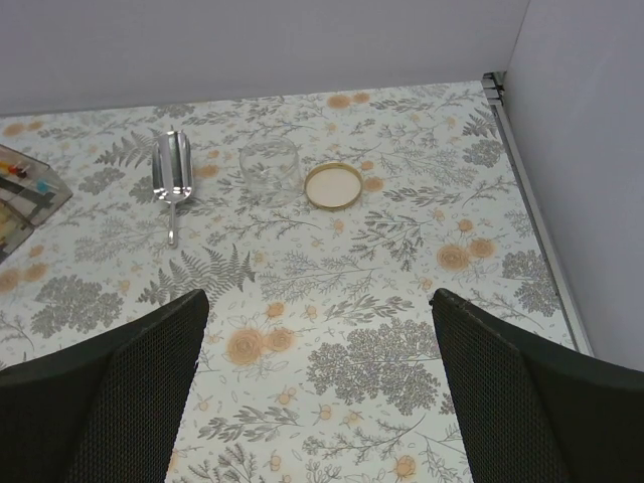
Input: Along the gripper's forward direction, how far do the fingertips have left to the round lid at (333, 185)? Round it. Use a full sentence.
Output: Only counting the approach direction, the round lid at (333, 185) is forward of the fingertip plane by 0.36 m.
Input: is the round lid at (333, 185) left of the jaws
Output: No
